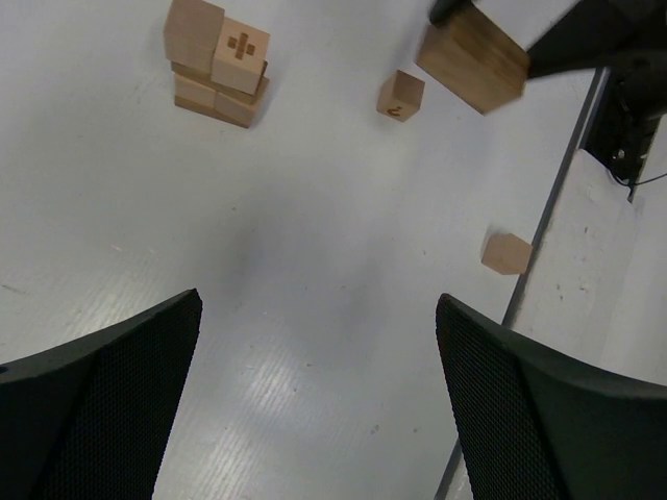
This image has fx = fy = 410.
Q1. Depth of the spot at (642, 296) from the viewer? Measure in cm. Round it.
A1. Approximately 50 centimetres

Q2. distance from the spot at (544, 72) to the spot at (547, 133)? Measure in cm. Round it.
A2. Approximately 27 centimetres

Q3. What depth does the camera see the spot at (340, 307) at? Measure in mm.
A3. Approximately 353 millimetres

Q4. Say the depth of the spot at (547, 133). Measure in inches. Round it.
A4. Approximately 18 inches

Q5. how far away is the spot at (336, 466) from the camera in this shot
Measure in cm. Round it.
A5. Approximately 34 centimetres

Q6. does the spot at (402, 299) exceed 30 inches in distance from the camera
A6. No

